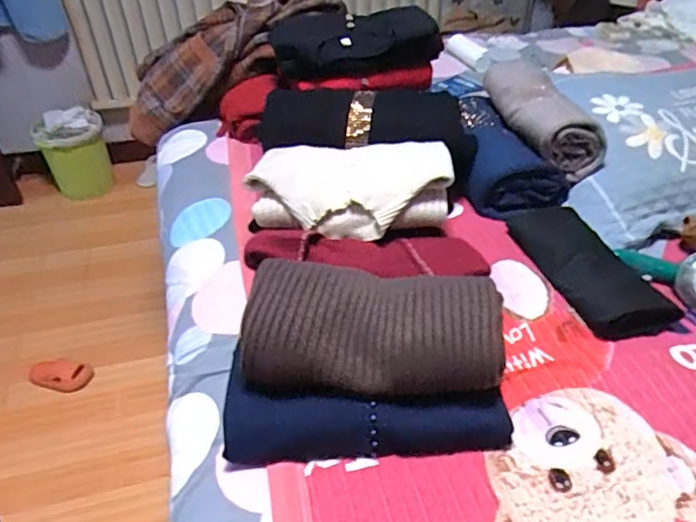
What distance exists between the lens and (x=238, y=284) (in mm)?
701

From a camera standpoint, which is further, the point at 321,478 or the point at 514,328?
the point at 514,328

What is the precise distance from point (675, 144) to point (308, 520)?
0.782 metres

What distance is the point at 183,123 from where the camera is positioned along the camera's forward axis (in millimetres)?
1040

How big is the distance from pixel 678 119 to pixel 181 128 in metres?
0.875

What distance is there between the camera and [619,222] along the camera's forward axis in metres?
0.780

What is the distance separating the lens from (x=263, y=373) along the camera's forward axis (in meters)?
0.544

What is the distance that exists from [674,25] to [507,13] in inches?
37.86

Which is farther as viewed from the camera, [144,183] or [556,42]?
[144,183]

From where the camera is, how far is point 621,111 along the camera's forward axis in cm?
90.0

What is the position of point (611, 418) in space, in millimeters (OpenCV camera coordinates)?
(269, 161, 548)

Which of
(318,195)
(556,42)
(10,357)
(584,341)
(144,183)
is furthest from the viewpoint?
(144,183)

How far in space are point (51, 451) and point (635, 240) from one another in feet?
4.491

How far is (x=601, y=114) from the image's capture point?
88.6cm

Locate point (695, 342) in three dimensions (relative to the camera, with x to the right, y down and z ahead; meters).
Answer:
(0.410, 0.096, 0.628)

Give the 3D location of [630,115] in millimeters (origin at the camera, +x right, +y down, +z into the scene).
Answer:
(471, -244, 893)

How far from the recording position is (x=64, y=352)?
1.576m

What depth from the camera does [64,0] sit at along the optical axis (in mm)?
1785

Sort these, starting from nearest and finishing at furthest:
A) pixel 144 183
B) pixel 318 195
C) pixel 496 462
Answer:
pixel 496 462 → pixel 318 195 → pixel 144 183

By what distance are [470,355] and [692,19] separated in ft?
4.458

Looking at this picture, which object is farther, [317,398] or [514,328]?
[514,328]

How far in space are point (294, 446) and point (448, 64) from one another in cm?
88.5

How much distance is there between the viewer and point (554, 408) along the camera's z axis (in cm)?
56.4
